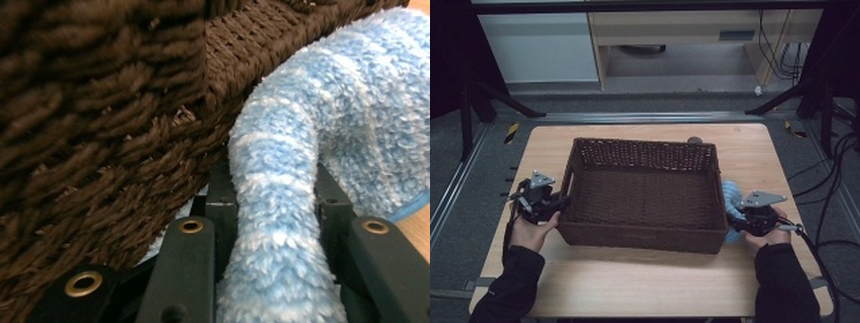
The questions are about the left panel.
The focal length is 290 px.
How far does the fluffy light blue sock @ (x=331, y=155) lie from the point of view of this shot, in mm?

Approximately 103 millimetres.

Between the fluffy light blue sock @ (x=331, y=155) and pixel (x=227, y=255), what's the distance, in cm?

5.5 centimetres

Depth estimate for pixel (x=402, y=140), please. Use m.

Approximately 0.095 metres.

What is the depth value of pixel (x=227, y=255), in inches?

3.0 inches from the camera.

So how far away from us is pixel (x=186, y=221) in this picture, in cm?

Somewhere near 7.3 centimetres.

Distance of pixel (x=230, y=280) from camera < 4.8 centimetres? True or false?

False

